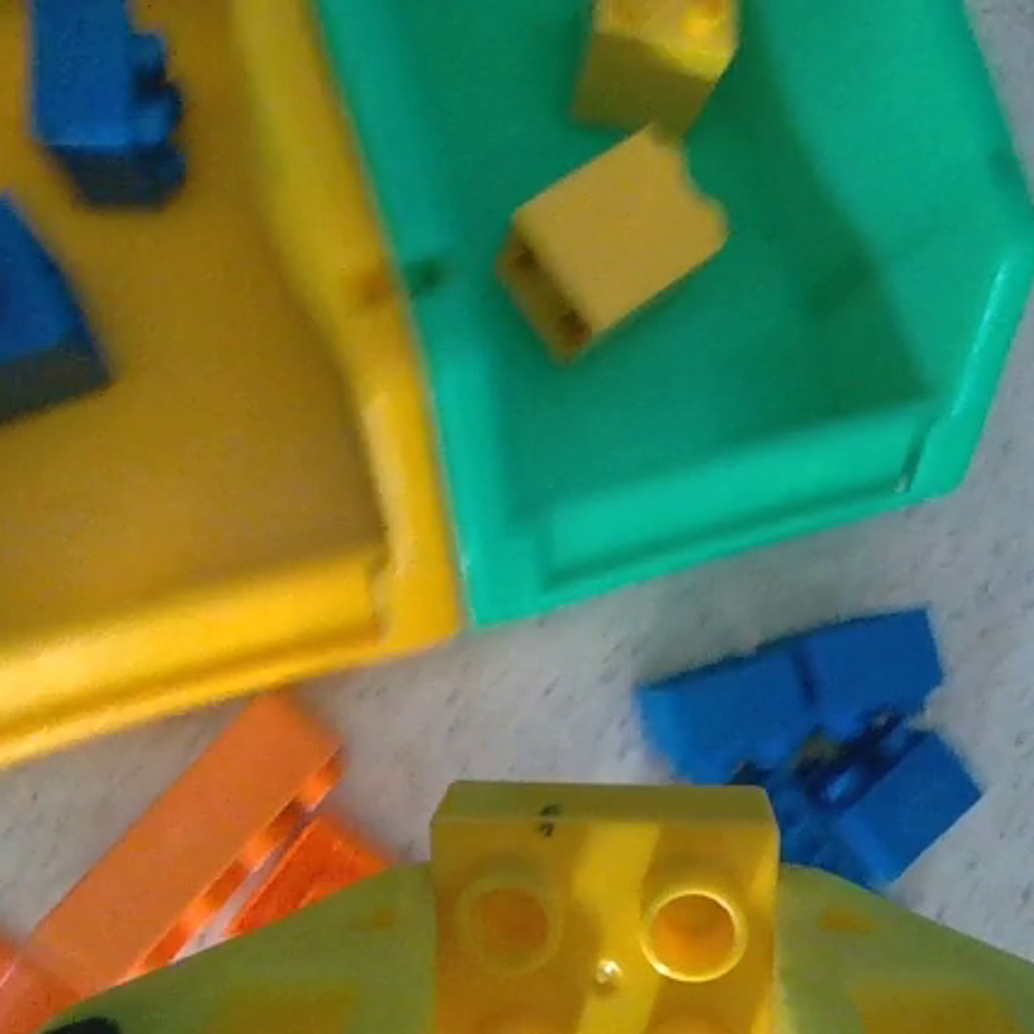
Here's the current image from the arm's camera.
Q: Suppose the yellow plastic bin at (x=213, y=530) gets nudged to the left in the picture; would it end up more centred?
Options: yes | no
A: no
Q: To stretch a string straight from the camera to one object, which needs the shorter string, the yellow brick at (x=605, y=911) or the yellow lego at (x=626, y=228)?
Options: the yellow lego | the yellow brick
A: the yellow brick
